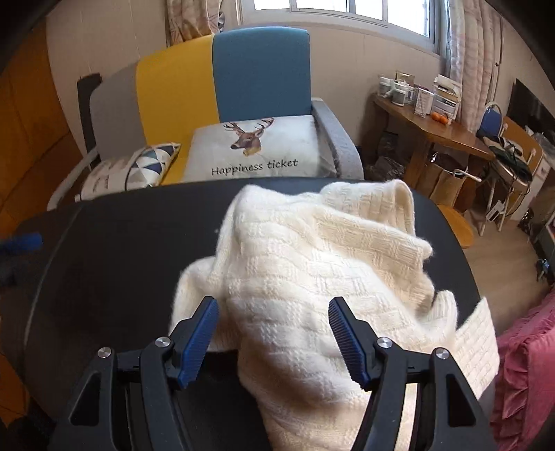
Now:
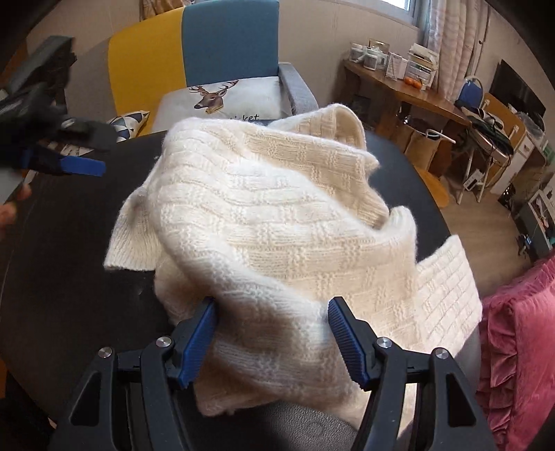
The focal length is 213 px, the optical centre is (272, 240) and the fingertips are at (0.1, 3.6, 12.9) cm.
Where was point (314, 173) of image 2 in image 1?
[376, 260]
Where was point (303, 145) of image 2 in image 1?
[369, 233]
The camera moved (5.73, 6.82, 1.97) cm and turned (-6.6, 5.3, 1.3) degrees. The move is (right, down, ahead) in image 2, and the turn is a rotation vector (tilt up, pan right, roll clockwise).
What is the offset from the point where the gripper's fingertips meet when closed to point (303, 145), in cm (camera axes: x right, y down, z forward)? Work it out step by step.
Same point in image 1: (369, 233)
Lens distortion: too large to triangulate
Depth ≈ 21.1 cm
Right of the camera ≈ 3.3 cm
Down from the camera ≈ -10.2 cm
Offset = (right, down, depth) − fingertips = (3.3, -10.2, 21.1) − (0.1, 3.6, 12.9) = (3.2, -13.8, 8.2) cm
Between the fingers? no
